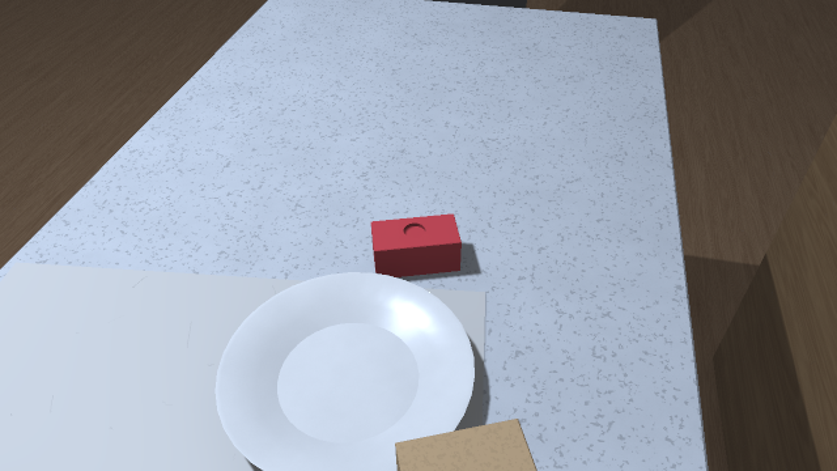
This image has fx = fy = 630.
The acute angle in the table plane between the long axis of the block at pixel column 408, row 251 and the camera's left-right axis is 8 deg.
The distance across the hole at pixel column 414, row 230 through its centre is 2 centimetres.
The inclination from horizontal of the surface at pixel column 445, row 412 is 24 deg.
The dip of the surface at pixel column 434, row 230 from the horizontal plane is 0 deg.
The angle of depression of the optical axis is 43 deg.
